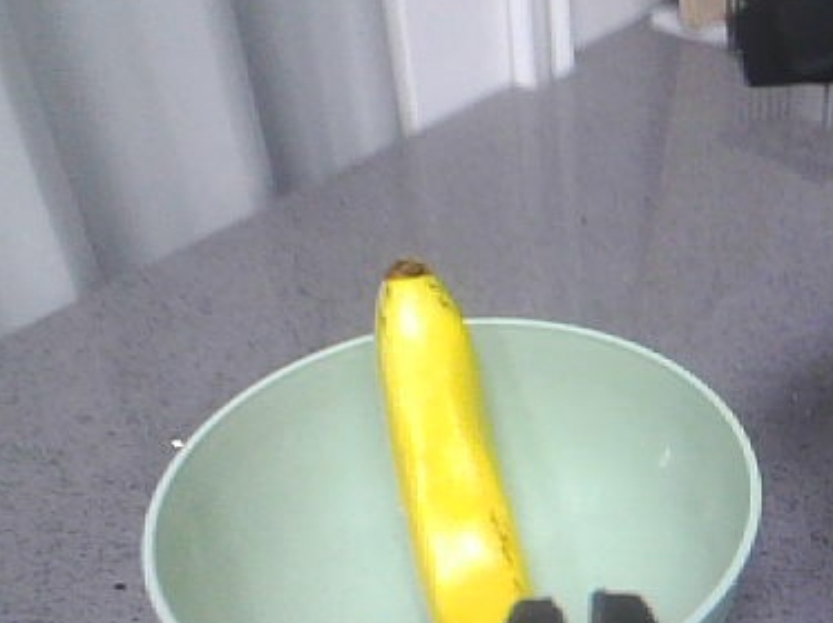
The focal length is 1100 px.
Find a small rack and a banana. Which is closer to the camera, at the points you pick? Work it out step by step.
Small rack: pixel (814, 123), depth ≈ 82.5 cm
Banana: pixel (447, 485), depth ≈ 39.0 cm
Comparison: 39.0 < 82.5
Answer: banana
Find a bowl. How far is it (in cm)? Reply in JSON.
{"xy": [255, 572], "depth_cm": 38.9}
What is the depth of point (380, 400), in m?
0.443
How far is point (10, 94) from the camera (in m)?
0.610
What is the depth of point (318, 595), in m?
0.411
